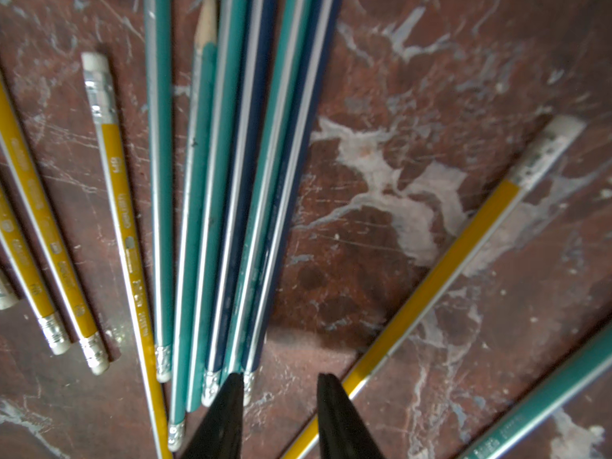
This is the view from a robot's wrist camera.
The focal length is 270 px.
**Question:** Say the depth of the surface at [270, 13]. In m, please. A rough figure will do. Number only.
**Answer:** 0.07

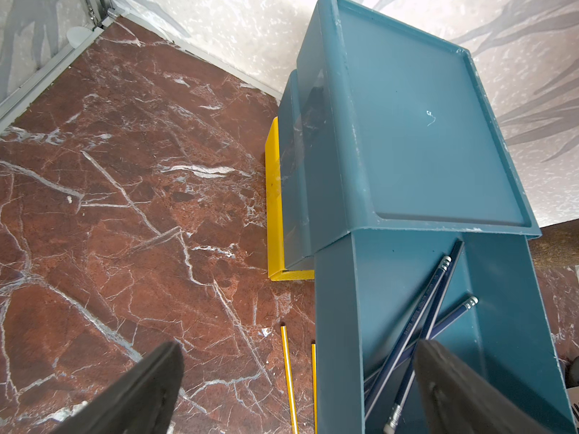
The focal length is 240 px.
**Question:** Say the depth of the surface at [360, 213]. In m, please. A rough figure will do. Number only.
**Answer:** 0.15

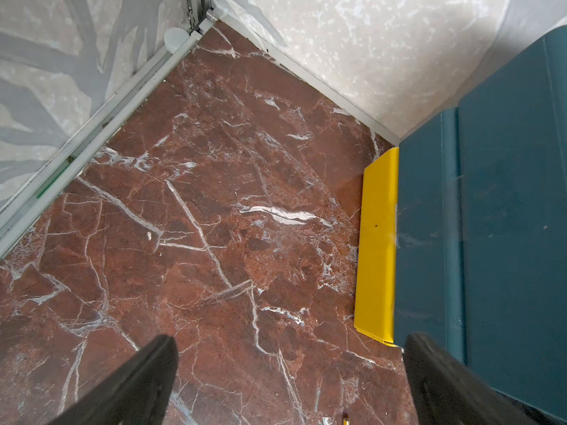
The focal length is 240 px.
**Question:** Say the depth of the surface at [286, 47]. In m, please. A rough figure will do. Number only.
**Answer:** 0.38

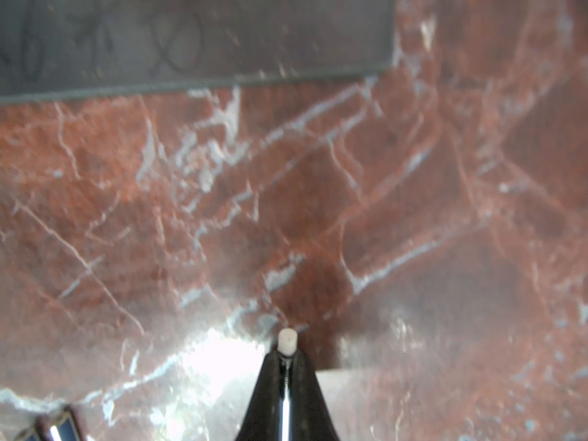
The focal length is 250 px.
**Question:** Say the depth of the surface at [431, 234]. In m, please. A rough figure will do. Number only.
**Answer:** 0.08

